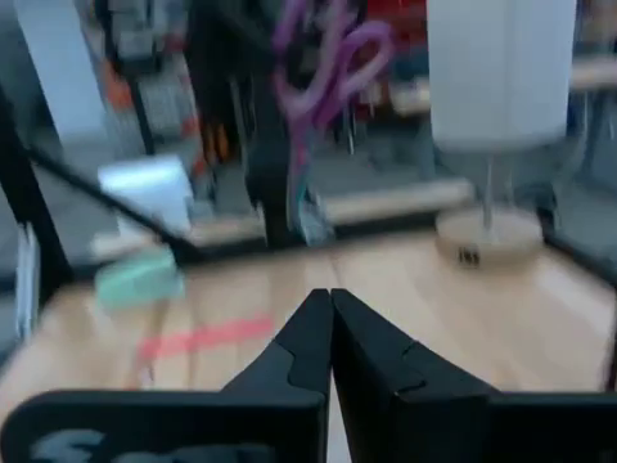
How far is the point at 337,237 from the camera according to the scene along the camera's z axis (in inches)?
26.02

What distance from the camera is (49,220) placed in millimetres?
585

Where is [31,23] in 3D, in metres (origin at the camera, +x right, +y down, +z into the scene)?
(-2.869, -2.150, 4.127)

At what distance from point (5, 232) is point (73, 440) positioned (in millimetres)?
3769

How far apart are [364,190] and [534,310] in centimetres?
271.5

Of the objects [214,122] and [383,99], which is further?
[214,122]

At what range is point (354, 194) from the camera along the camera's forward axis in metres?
3.123

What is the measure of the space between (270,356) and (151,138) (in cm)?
262.6

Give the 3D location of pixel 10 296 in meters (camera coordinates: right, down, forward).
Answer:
(-0.454, 0.099, 0.605)

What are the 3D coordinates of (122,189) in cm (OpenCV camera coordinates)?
(-91.7, -20.6, 199.8)

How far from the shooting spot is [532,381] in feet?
1.264

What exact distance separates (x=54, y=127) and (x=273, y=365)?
549.1 centimetres

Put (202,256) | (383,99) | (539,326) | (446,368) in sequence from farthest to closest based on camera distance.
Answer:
(383,99) → (202,256) → (539,326) → (446,368)

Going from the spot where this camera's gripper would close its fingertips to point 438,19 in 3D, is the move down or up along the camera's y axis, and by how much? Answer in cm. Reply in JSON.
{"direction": "up", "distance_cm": 26.4}

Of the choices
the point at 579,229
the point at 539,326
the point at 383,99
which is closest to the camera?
the point at 539,326

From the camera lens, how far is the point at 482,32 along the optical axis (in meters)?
0.454

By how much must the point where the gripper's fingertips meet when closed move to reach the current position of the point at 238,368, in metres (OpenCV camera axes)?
(-0.079, 0.125, 0.324)

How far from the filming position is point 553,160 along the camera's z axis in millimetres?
3409

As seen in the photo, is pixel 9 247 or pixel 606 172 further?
pixel 606 172

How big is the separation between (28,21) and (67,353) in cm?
503.3

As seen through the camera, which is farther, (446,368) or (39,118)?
(39,118)

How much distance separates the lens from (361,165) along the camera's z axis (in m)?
3.790

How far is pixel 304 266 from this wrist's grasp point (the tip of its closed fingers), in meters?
0.509

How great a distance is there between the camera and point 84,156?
173.46 inches

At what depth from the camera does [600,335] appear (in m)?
0.431

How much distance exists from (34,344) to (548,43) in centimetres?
69.1

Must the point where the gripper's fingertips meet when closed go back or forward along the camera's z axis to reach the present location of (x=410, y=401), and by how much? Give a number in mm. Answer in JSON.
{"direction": "back", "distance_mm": 54}
